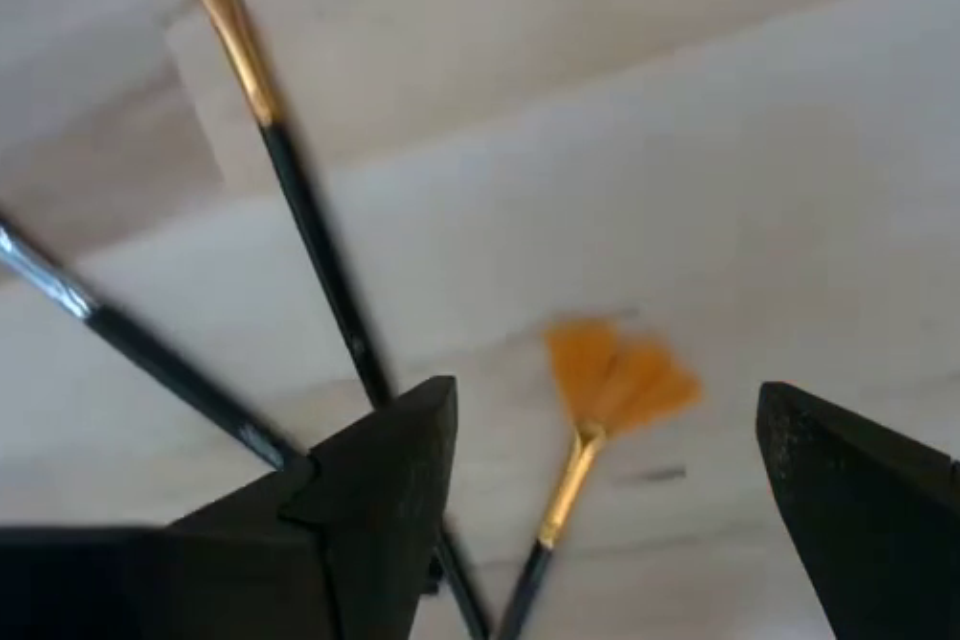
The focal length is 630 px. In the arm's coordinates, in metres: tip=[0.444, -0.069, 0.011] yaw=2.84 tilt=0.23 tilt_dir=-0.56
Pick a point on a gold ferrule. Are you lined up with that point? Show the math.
Gold ferrule: pixel (568, 487)
Spot straight below the gripper: (628, 358)
Offset right in the image ≈ -0.011 m
Offset up in the image ≈ -0.032 m
Image right, in the arm's axes = (cos(yaw), sin(yaw)) = (cos(2.84), sin(2.84)) = (-0.955, 0.297)
Image up, in the arm's axes = (-sin(yaw), cos(yaw)) = (-0.297, -0.955)
Move = offset right · image right + offset up · image up = -0.011 · (-0.955, 0.297) + (-0.032) · (-0.297, -0.955) = (0.020, 0.027) m
Goal = tip + move = (0.444, -0.069) + (0.020, 0.027) = (0.464, -0.042) m
Distance to move = √(0.020² + 0.027²) = 0.034 m
Lined up (within 0.02 m)? 0.034 ≥ 0.02, so no
